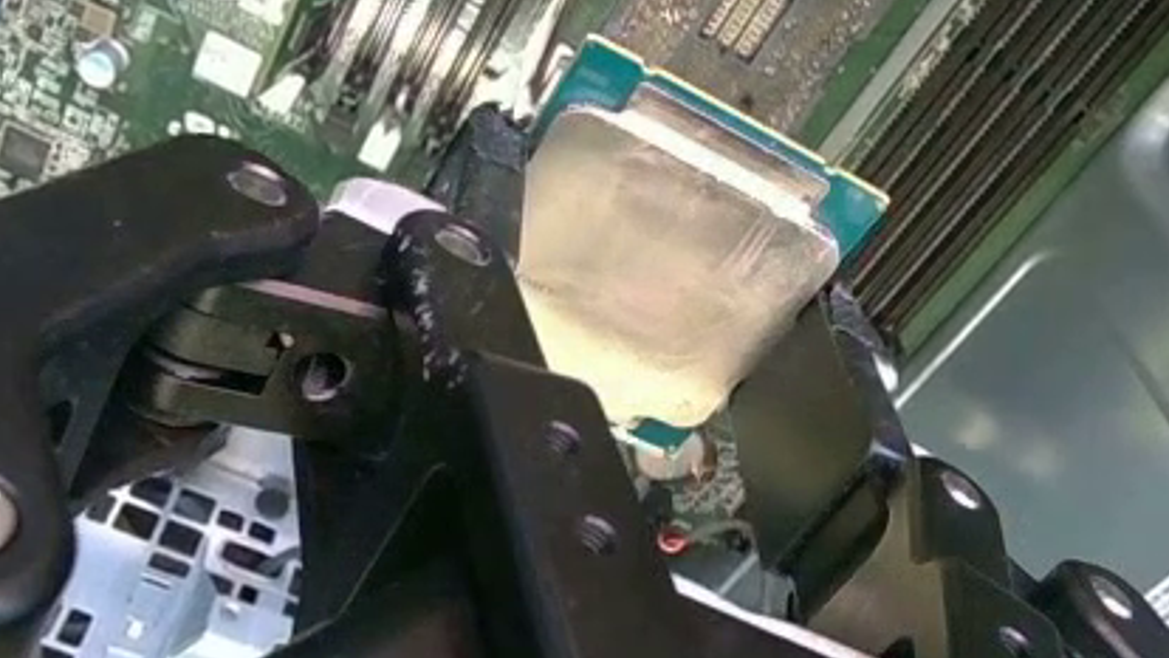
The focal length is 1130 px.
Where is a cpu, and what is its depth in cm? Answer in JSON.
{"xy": [667, 258], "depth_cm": 14.4}
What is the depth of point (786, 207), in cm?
14.1
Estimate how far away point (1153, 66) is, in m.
0.248
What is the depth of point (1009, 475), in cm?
24.7
